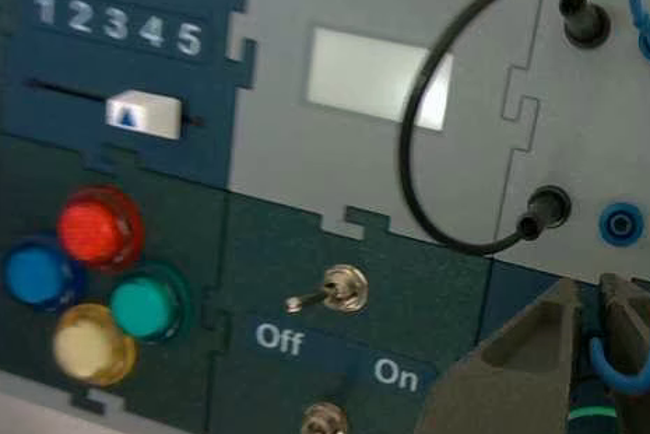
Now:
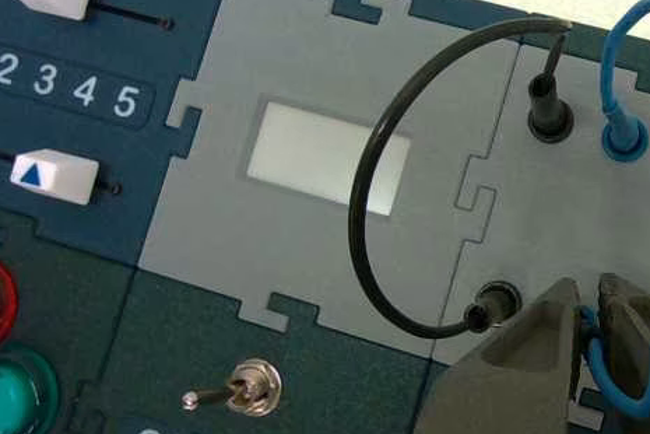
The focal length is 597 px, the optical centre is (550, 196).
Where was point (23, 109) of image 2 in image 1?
[103, 54]
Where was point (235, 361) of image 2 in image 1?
[324, 267]
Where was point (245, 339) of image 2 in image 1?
[330, 247]
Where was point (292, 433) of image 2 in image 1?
[382, 324]
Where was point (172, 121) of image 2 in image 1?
[232, 54]
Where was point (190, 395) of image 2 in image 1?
[293, 300]
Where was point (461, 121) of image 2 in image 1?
[499, 33]
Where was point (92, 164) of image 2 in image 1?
[175, 102]
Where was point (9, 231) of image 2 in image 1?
[119, 165]
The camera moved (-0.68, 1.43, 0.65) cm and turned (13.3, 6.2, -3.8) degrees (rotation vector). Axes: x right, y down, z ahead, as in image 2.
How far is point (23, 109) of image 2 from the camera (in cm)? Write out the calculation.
Match in image 1: (103, 54)
Lens distortion: too large to triangulate
Estimated depth ≈ 19.3 cm
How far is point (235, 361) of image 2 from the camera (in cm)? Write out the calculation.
Match in image 1: (324, 267)
Lens distortion: small
Without the rotation = (324, 267) rotated by (-13.3, -6.2, 3.8) degrees = (221, 402)
Shift in y = 402 - 361 = 41 px
Pixels from centre = 402 - 196 = 206 px
Depth = (focal length * move down - pixels from centre * move ahead) / shift = (597 * 1.43 - 206 * 0.65) / 41 = (853.71 - 133.9) / 41 = 719.81 / 41 = 17.6 cm
